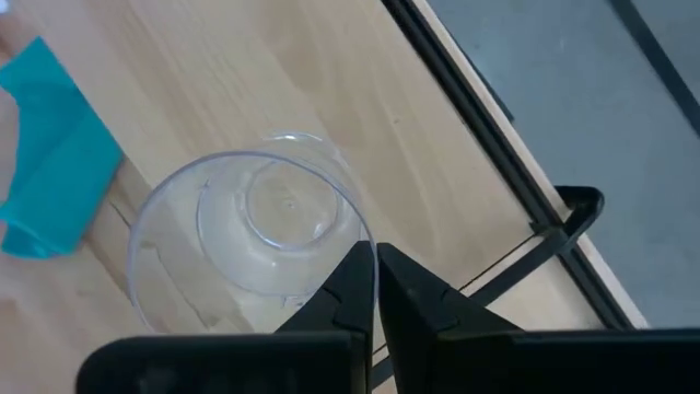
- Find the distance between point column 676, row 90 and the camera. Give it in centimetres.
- 124.5 cm
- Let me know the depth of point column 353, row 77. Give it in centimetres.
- 24.3 cm
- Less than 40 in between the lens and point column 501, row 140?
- yes
